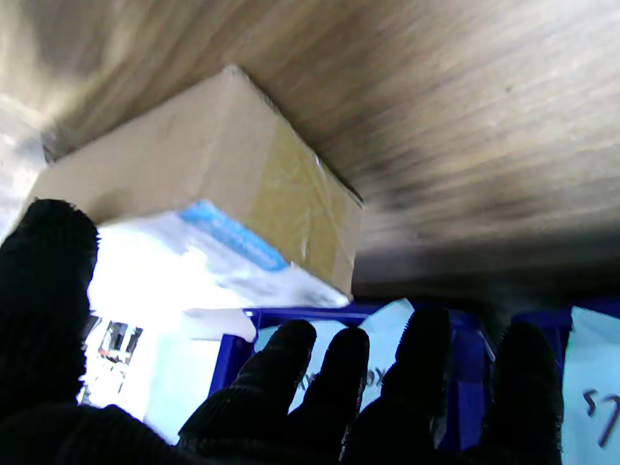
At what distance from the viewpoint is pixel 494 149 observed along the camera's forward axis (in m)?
0.107

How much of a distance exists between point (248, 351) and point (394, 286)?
0.488 feet

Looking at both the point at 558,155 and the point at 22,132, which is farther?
the point at 22,132

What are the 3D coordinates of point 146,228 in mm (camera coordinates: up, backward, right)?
(1, -88, -41)

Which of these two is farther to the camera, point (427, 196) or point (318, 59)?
point (427, 196)

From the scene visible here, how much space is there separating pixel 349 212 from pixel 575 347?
0.456 ft

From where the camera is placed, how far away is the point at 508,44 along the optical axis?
0.078 metres

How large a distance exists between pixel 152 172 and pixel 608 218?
15.5 cm

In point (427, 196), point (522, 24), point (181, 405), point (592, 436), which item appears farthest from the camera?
point (181, 405)

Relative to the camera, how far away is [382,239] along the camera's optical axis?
17.7 centimetres

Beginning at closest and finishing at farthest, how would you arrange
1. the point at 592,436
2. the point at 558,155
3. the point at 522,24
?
the point at 522,24, the point at 558,155, the point at 592,436

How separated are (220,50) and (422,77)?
52 mm

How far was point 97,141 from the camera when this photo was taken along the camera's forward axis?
13.1 centimetres

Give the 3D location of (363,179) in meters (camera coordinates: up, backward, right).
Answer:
(0.020, -0.133, 0.020)

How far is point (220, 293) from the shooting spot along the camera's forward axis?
13.9 cm

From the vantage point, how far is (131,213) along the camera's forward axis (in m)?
0.087

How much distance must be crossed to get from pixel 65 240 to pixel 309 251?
2.43 inches

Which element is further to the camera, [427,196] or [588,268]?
[588,268]

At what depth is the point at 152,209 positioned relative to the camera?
3.29 inches

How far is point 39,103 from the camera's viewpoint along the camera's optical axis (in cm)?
12.5

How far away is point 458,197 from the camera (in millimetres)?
133

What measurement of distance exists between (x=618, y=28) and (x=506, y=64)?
0.020 metres

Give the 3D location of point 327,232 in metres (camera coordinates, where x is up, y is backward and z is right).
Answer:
(0.000, -0.118, 0.006)
